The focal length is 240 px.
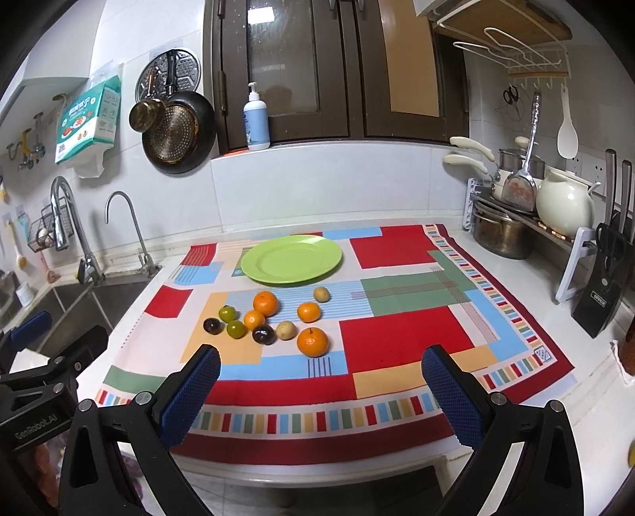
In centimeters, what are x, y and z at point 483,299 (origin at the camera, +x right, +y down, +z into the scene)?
(30.0, 4.8, 38.0)

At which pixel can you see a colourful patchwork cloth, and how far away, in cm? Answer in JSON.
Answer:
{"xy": [397, 329], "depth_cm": 34.3}

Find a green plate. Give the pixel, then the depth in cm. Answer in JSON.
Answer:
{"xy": [291, 258], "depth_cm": 54.7}

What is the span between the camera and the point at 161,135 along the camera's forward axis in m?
0.444

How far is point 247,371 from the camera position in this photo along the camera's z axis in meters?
0.291

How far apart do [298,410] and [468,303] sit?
332mm

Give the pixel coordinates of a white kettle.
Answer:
(563, 206)

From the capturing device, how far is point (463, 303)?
0.376 meters

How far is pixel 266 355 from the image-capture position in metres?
0.316

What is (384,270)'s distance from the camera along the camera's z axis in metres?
0.489

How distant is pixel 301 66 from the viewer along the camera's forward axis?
1.622 ft

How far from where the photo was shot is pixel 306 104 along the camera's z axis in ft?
1.829

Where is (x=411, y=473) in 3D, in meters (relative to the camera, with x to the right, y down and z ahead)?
(0.088, 0.195, 0.165)

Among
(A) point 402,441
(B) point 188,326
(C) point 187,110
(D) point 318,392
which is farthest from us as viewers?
(C) point 187,110

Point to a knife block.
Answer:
(603,293)

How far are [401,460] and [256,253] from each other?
1.647 feet

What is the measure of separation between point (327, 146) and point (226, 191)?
0.933ft

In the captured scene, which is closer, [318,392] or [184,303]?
[318,392]

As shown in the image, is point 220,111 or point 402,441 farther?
point 220,111

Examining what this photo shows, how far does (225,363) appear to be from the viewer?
302 mm

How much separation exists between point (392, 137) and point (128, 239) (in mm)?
882
